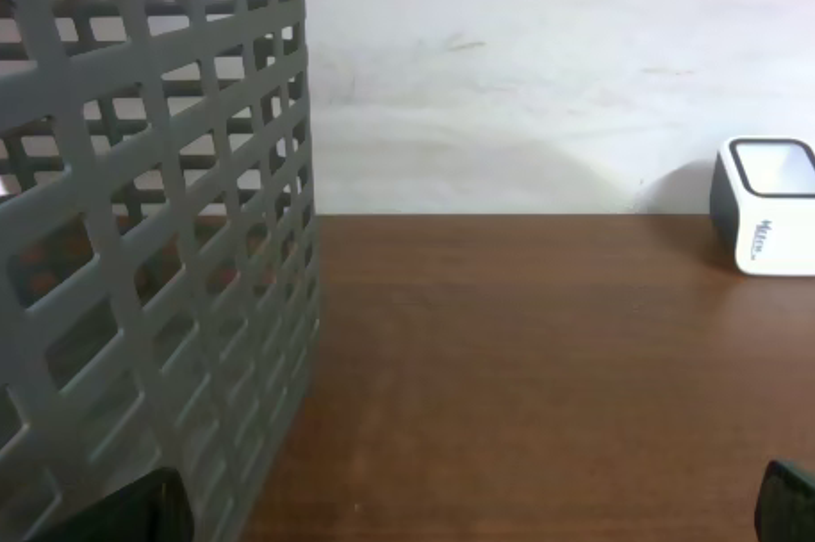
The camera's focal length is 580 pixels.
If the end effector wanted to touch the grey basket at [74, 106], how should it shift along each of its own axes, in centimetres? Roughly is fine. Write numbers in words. left nine centimetres / up five centimetres / forward six centimetres
